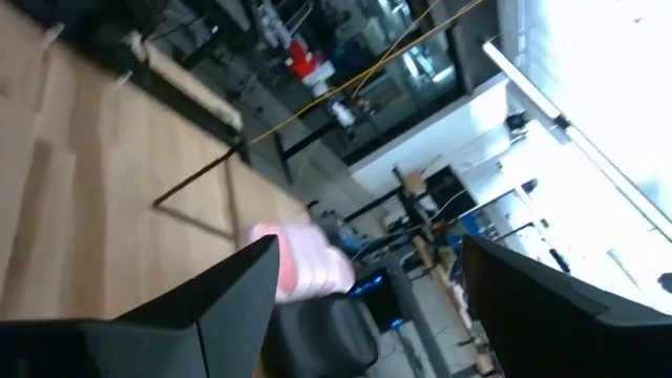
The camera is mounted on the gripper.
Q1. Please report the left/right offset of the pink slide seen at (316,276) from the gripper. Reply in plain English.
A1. To be in line with the pink slide seen at (316,276), the fingertips should slide 4.2 cm left.

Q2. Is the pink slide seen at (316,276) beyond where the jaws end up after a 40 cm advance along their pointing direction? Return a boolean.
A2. false

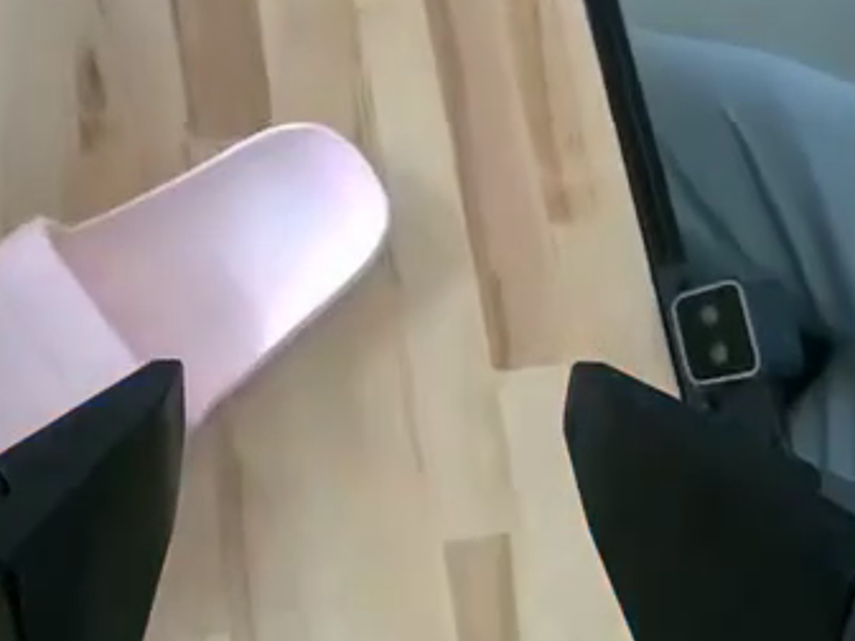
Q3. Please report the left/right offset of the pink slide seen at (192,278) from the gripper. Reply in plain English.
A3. To be in line with the pink slide seen at (192,278), the fingertips should slide 5.9 cm left.

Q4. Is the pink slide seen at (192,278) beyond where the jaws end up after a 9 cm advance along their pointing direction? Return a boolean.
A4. true

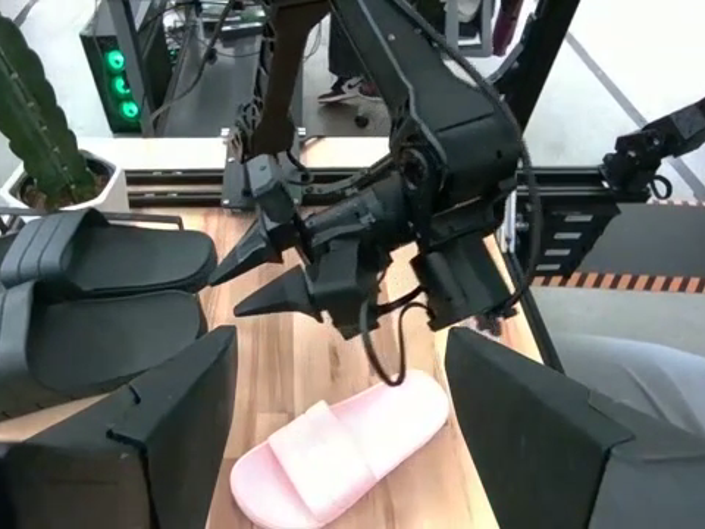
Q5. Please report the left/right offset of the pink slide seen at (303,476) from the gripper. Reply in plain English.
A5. To be in line with the pink slide seen at (303,476), the fingertips should slide 1.7 cm left.

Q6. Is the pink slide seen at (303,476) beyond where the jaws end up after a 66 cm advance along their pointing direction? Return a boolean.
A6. false

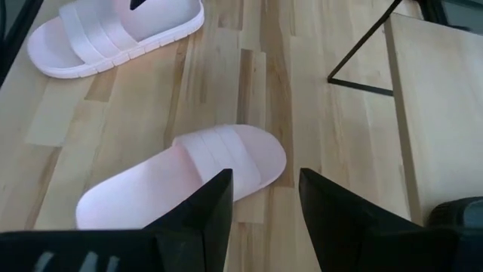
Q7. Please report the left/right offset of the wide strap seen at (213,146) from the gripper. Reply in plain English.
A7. To be in line with the wide strap seen at (213,146), the fingertips should slide 4.9 cm left.

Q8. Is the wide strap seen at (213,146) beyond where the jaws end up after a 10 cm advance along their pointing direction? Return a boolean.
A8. true

